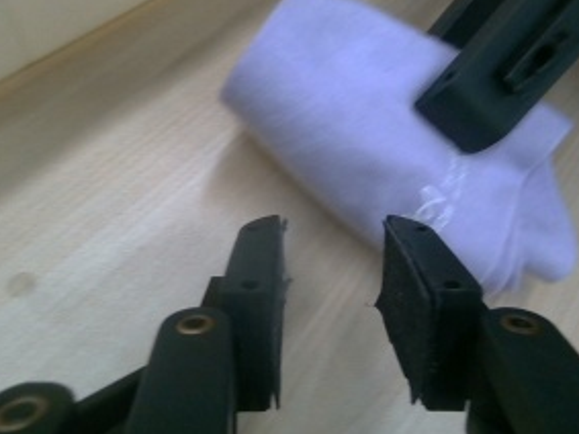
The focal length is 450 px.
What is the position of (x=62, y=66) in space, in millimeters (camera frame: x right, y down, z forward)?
(-67, -45, 132)

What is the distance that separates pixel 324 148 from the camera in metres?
0.114

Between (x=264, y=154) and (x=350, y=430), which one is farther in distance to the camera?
(x=264, y=154)

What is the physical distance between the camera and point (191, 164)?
13.2cm

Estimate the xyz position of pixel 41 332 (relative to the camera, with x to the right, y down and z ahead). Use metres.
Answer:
(-0.060, 0.028, 0.107)

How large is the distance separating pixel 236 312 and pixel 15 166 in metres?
0.084

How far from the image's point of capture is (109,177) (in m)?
0.124

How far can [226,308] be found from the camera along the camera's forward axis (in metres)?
0.074

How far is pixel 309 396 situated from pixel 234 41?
116mm

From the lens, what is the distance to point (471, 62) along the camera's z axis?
0.361 ft

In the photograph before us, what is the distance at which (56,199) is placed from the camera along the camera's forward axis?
0.388 ft

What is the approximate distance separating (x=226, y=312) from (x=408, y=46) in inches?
3.42

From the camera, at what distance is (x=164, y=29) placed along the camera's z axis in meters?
0.146

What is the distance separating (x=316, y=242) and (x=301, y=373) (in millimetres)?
38

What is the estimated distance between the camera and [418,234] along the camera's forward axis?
89 mm

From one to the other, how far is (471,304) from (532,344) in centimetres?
1.1

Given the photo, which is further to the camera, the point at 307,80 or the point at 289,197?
the point at 289,197

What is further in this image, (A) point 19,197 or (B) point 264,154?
(B) point 264,154

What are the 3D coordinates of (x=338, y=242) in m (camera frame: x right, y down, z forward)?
(0.015, 0.008, 0.137)

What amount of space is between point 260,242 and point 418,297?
3.3 centimetres

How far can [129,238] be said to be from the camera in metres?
0.120
